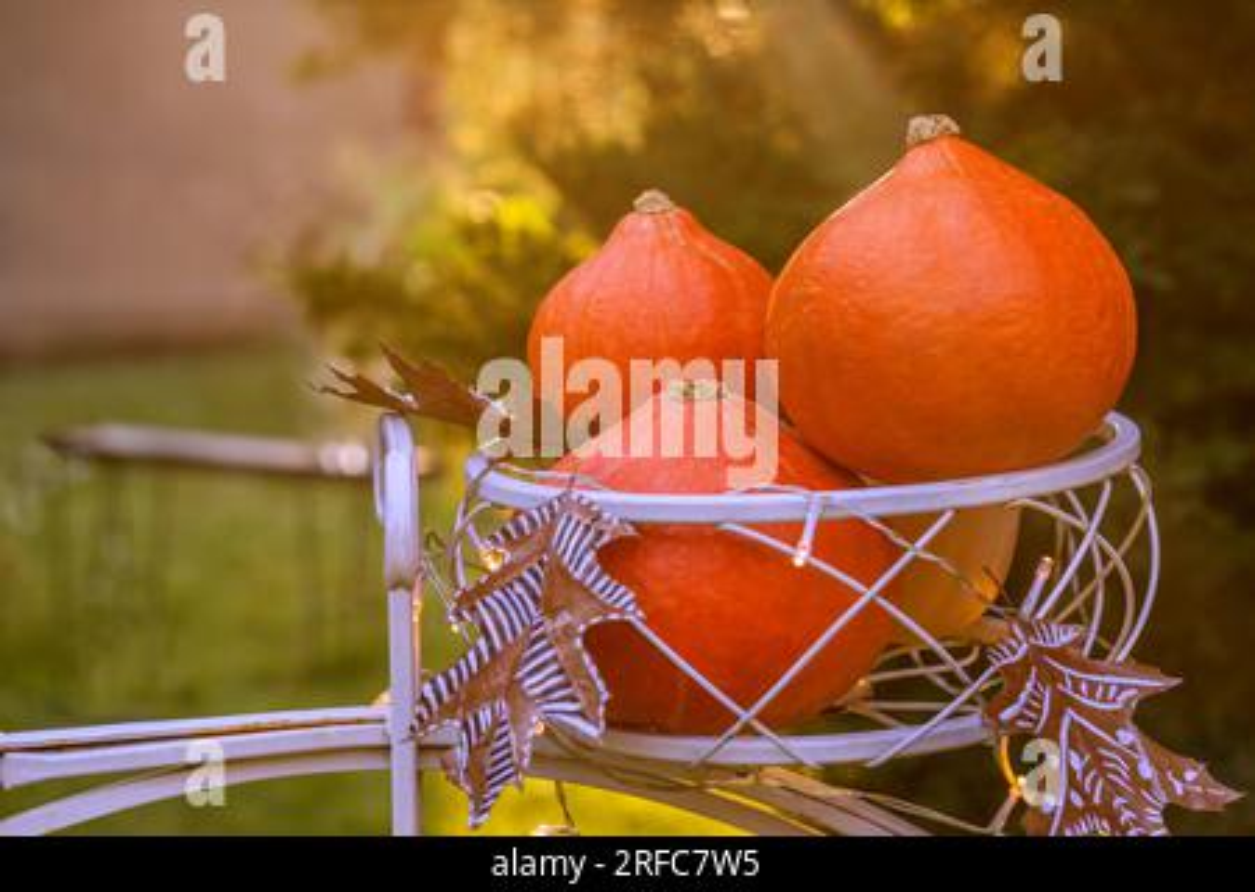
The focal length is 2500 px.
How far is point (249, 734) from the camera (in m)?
1.17
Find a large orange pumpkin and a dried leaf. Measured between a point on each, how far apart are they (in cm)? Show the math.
Large orange pumpkin: at (952, 319), depth ≈ 115.3 cm
Dried leaf: at (1091, 737), depth ≈ 111.7 cm
Offset in the image plane ≈ 19.7 cm
Depth offset = 115.3 − 111.7 = 3.6 cm
Distance = √(offset in the image plane² + depth offset²) = √(19.7² + 3.6²) = 20.0 cm
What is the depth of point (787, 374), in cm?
120.7
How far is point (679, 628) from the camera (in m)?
1.15
